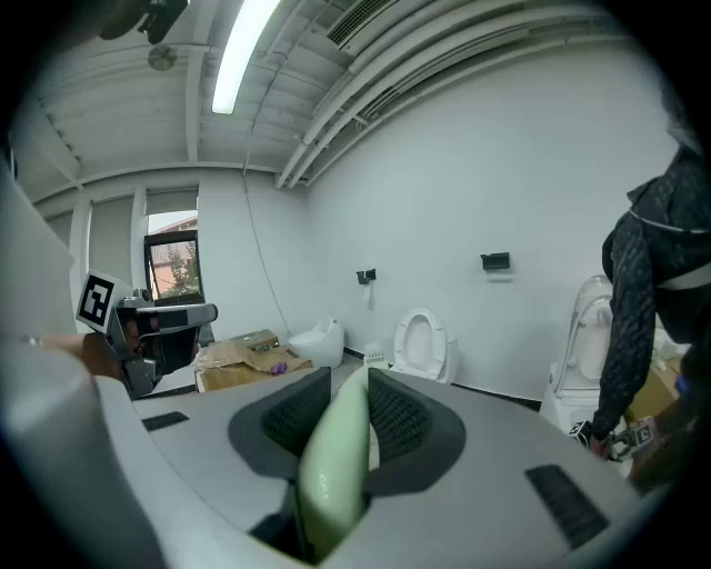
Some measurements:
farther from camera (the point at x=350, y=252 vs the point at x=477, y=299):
the point at x=350, y=252
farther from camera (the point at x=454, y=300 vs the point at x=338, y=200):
the point at x=338, y=200
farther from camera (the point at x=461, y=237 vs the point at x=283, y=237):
the point at x=283, y=237
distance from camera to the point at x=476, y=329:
1.03 meters
